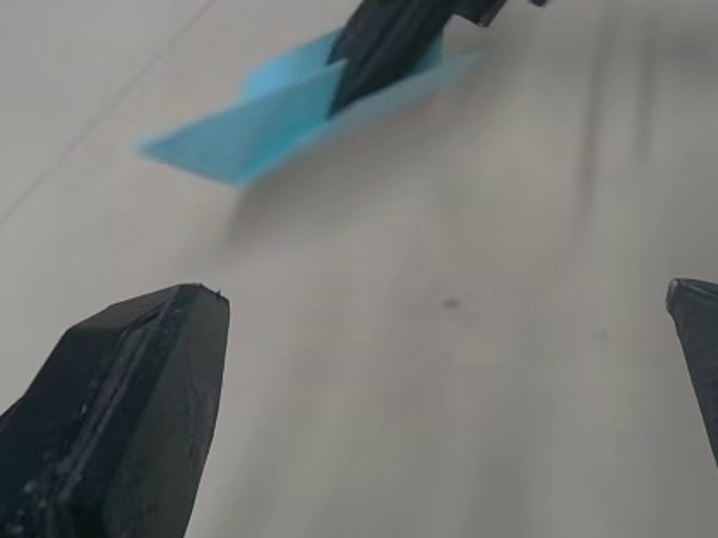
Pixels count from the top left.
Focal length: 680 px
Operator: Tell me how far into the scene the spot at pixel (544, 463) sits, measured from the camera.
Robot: ~23 cm.
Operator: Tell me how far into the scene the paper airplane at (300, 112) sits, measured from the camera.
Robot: ~28 cm.
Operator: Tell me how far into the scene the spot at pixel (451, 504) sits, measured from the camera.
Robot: ~22 cm.
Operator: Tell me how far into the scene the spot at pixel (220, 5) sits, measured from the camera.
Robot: ~43 cm.
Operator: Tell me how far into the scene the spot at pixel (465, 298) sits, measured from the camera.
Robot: ~27 cm.
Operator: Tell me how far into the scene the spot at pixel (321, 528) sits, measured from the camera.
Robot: ~22 cm.
